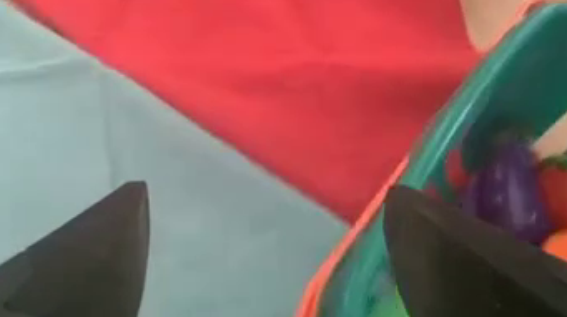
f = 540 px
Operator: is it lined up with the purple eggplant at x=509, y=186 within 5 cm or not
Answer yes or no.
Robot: no
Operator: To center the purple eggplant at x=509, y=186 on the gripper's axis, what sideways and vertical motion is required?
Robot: right: 12.3 cm, down: 5.8 cm
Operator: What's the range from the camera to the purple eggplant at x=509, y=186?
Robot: approximately 24.7 cm
